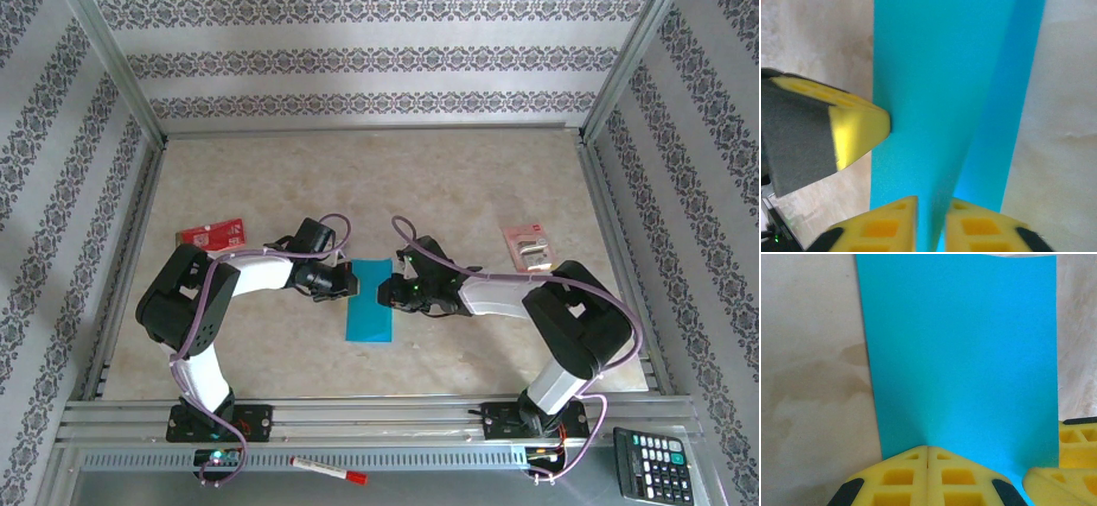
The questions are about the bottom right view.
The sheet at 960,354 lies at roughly 85 mm from the camera.
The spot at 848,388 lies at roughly 65 mm from the camera.
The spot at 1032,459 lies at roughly 111 mm from the camera.
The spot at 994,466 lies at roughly 105 mm from the camera.
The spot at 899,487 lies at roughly 60 mm from the camera.
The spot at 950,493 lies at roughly 58 mm from the camera.
